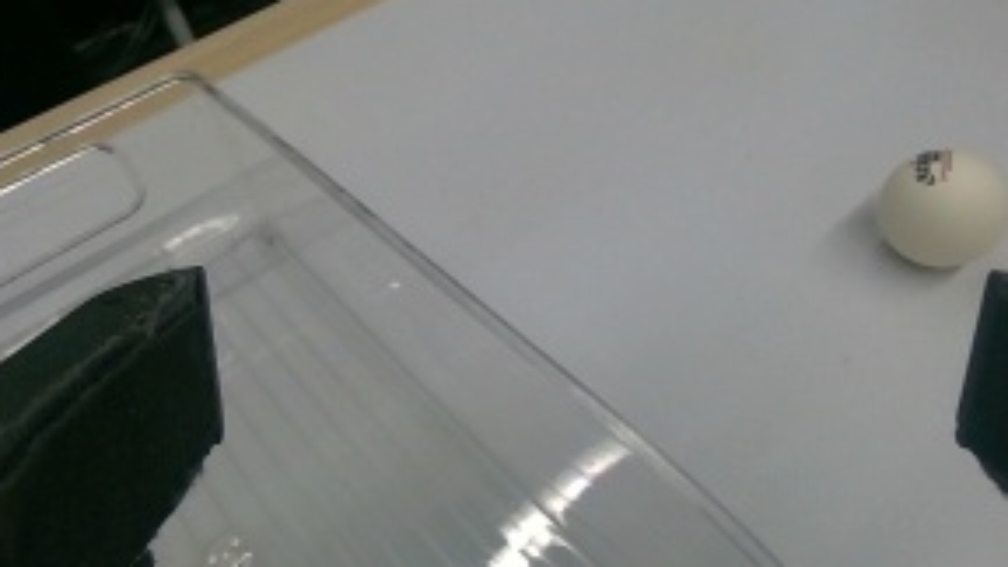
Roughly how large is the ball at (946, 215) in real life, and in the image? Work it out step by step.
Real span ≈ 3.9 cm
Endpoints: (916, 155), (969, 261)
Apparent span = sqrt((969 - 916)^2 + (261 - 155)^2) = 119 px
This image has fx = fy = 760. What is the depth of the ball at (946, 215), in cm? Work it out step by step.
Distance = focal length * real span / apparent span = 760 * 3.9 / 119 = 24.9 cm
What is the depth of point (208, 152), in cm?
33.0
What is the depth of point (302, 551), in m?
0.227
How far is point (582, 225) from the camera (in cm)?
31.0
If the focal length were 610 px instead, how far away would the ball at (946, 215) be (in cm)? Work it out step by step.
Distance = focal length * real span / apparent span = 610 * 3.9 / 119 = 20.0 cm
